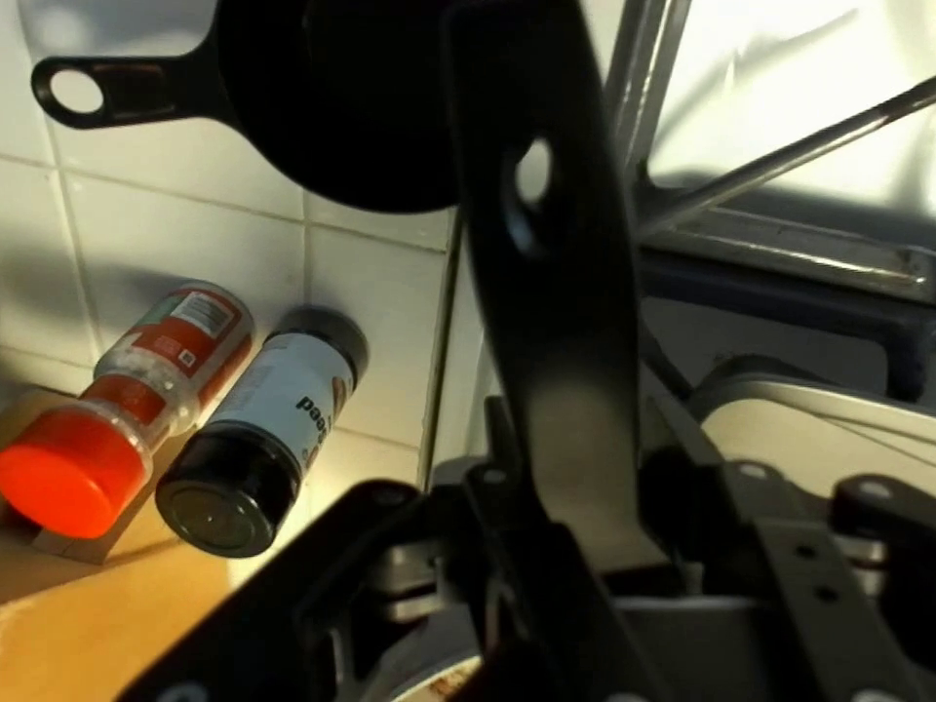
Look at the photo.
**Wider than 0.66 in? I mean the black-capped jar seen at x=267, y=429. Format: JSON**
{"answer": true}

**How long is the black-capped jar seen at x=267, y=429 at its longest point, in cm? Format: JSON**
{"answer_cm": 11.1}

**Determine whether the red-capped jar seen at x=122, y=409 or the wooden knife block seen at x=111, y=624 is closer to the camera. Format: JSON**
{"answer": "red-capped jar"}

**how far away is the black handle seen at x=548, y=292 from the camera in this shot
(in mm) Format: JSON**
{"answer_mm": 116}

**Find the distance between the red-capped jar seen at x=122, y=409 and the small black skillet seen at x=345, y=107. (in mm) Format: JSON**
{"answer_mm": 137}

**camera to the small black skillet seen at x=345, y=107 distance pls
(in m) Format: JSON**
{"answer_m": 0.252}

